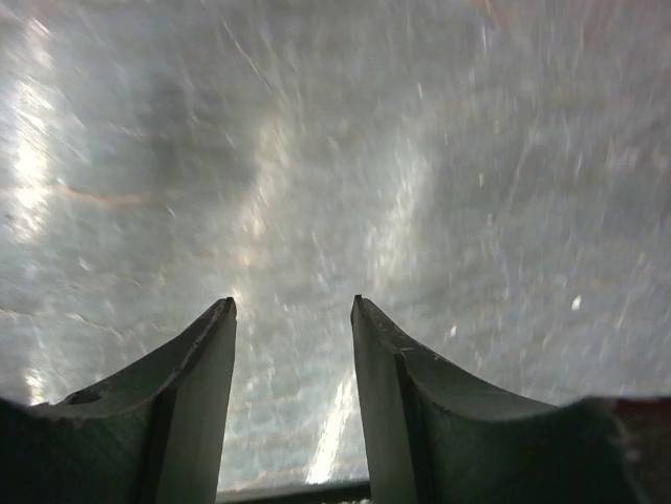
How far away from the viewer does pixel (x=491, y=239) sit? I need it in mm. The camera is 268 mm from pixel (x=491, y=239).
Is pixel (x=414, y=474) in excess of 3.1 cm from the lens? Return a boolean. true
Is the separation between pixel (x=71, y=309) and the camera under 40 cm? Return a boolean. true
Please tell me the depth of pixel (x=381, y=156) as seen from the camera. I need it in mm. Depth: 219 mm.
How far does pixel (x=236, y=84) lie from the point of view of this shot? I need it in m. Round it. I'd estimate 0.18 m.
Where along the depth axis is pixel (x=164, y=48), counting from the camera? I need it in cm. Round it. Roughly 17 cm from the viewpoint.
